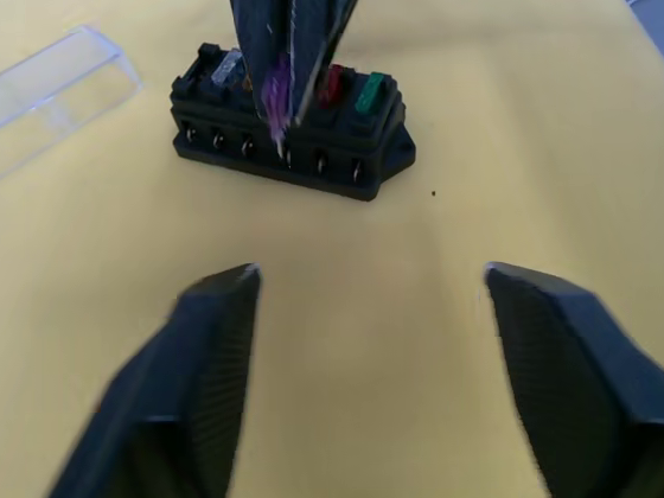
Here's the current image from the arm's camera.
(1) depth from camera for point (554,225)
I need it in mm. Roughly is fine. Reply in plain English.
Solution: Relative to the camera, point (554,225) sits at a depth of 170 millimeters.
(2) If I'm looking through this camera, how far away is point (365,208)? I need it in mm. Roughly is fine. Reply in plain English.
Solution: From the look of it, point (365,208) is 183 millimeters from the camera.
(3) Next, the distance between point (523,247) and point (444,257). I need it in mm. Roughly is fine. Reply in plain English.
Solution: Point (523,247) and point (444,257) are 29 millimeters apart.
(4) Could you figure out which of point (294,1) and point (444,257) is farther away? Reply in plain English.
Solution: Comparing how far point (294,1) and point (444,257) are from the camera, the farther is point (444,257).
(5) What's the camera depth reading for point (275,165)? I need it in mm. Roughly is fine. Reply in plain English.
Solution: The distance from the camera to point (275,165) comes out to 188 millimeters.
